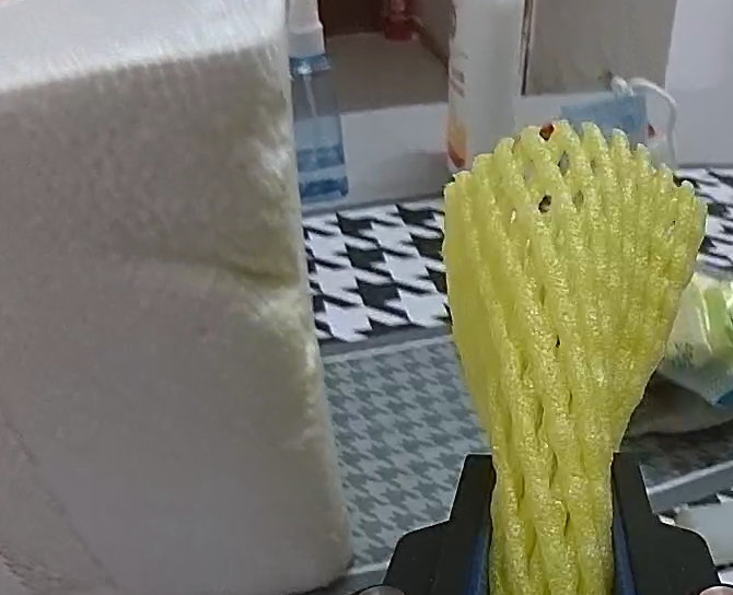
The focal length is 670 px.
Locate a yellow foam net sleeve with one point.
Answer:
(558, 369)

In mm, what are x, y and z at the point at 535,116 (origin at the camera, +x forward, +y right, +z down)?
(503, 128, -143)

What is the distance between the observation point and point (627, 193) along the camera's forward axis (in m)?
0.11

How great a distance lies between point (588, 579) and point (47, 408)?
11.8 centimetres

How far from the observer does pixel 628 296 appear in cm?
10.5

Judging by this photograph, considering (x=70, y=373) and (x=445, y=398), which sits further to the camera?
(x=445, y=398)

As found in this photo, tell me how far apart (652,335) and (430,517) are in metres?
0.14

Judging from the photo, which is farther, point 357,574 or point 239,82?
point 357,574

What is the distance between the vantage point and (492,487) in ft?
0.31

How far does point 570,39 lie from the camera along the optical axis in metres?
1.78

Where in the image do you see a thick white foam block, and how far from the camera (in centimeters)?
(16, 305), 12.5 centimeters

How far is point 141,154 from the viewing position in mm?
113

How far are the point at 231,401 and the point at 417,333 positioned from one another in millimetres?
161

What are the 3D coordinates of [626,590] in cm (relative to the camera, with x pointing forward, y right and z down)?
(7.5, 3.1, 3.8)

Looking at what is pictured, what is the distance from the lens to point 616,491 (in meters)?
0.09

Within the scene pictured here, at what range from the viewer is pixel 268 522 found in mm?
173

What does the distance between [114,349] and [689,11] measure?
148.3 centimetres

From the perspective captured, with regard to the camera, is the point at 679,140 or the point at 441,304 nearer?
the point at 441,304

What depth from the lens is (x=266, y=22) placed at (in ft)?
0.39
